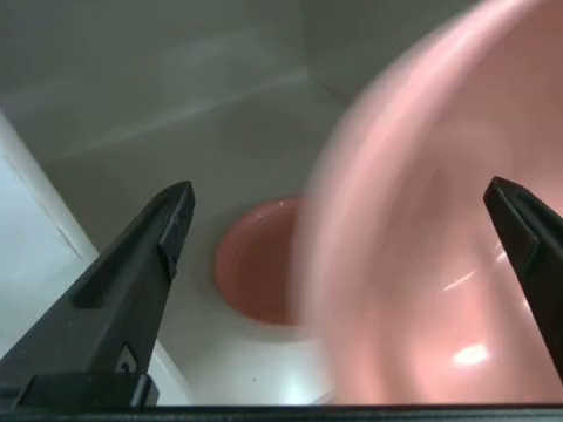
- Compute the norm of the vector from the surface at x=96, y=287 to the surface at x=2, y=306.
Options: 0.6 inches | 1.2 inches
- 1.2 inches
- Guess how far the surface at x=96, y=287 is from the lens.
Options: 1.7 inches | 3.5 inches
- 3.5 inches
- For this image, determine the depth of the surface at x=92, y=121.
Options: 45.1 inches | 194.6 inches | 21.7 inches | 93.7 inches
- 21.7 inches
